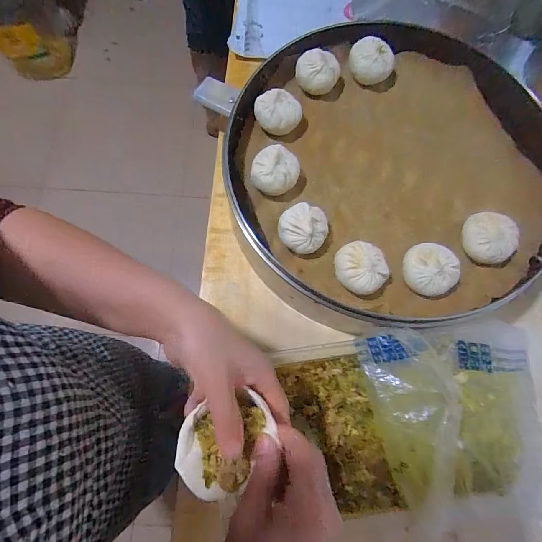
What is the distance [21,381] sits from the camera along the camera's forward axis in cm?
20.9

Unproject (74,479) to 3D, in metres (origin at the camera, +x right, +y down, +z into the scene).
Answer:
(-0.135, 0.143, 0.228)

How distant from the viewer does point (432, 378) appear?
0.312 meters

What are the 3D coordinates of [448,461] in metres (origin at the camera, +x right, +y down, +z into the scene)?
(0.170, 0.182, 0.316)

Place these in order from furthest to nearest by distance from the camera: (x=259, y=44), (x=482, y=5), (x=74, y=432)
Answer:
(x=259, y=44) → (x=482, y=5) → (x=74, y=432)

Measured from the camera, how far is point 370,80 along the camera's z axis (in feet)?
1.571

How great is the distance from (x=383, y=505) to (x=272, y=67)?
1.814 ft

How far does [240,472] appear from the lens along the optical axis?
24.2 cm

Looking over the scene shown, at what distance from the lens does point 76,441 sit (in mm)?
240

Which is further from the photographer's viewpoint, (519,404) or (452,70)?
(452,70)

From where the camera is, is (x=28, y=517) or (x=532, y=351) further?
(x=532, y=351)

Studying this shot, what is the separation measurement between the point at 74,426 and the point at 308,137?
42.5 cm

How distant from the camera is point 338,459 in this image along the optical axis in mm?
339

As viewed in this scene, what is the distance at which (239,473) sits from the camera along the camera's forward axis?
0.795ft

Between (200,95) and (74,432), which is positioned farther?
(200,95)

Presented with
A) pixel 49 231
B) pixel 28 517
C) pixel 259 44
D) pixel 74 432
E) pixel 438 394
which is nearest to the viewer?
pixel 28 517

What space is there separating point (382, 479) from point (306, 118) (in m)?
0.450

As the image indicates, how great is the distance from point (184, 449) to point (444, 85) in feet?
1.855

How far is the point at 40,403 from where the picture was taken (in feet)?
0.707

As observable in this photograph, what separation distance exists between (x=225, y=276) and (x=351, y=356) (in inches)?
8.37

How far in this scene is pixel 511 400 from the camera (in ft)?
1.095

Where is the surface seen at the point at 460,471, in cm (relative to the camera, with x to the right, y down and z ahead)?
(18.1, 19.2, 31.6)

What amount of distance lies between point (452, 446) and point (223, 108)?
0.501 m
